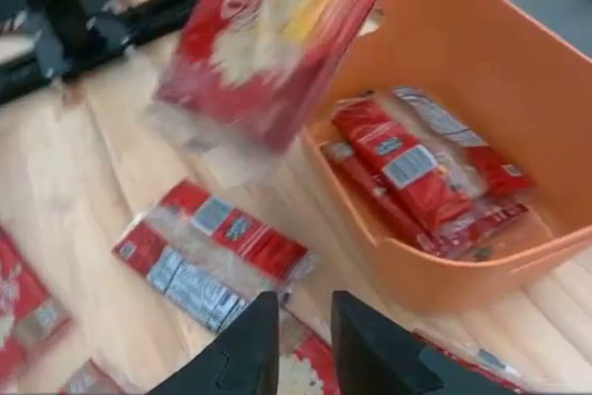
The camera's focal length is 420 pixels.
Operator: Which direction along the image's vertical axis must the gripper shift to point at the basket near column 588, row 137?
Robot: up
Operator: If the end effector travels 0.09 metres straight along where it's pointed, does it stop short of the basket? Yes or no?
Robot: yes
Operator: Need the left-right offset of the basket wrt the fingertips.
Robot: 0.213 metres to the right
